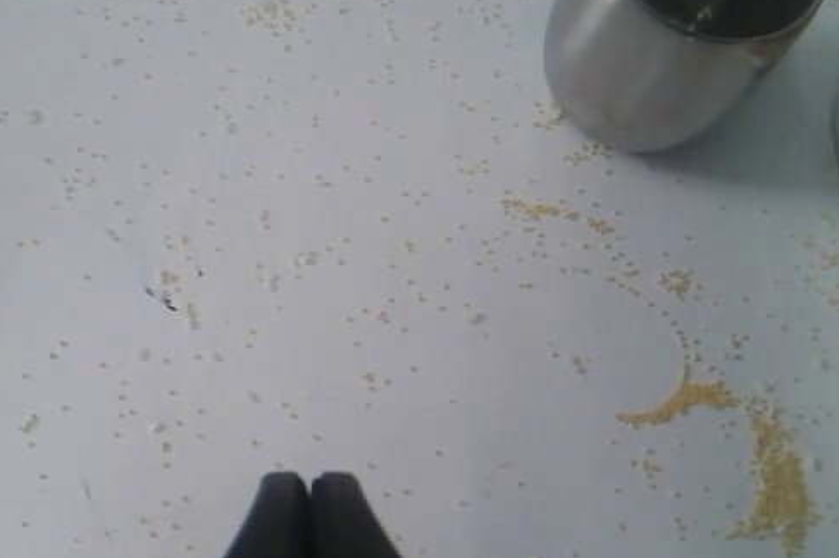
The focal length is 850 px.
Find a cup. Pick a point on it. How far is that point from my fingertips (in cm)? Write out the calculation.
Where the fingertips would meet: pixel (308, 536), depth ≈ 12.0 cm
Cup: pixel (669, 37), depth ≈ 25.1 cm
Forward = object depth - fingertip depth = 25.1 - 12.0 = 13.1 cm
Right of the fingertips ≈ 10.8 cm
Down from the fingertips ≈ -11.2 cm
Straight-line distance = √(forward² + right² + down²) = √(13.1² + 10.8² + (-11.2)²) = 20.3 cm
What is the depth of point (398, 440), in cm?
28.0
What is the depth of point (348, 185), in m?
0.310
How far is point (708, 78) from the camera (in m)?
0.259
